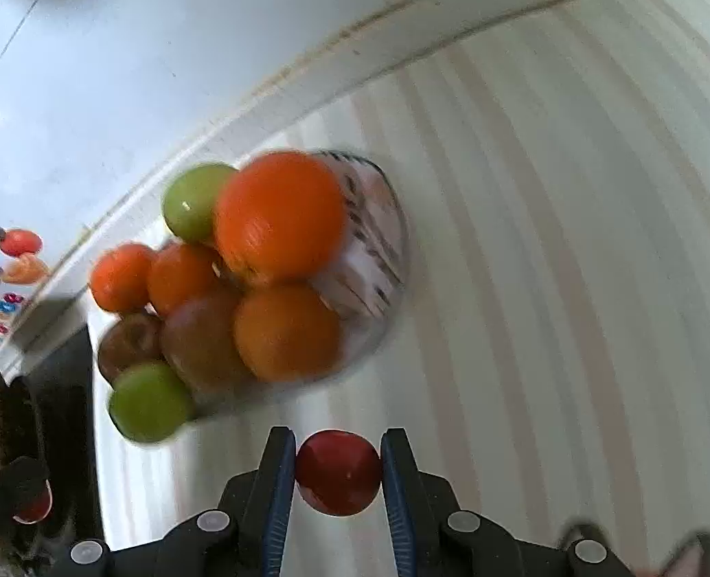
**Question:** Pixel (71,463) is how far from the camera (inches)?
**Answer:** It's about 15.0 inches away.

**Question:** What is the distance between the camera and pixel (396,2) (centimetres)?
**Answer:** Pixel (396,2) sits about 26.1 centimetres away.

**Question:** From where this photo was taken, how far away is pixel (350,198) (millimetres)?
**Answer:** Estimated at 270 millimetres.

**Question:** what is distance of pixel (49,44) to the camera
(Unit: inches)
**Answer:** About 8.1 inches from the camera.

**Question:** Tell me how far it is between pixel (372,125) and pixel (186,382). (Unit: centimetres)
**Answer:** It's about 21.7 centimetres.

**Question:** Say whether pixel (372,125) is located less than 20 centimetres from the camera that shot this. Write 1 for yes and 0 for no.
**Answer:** 0

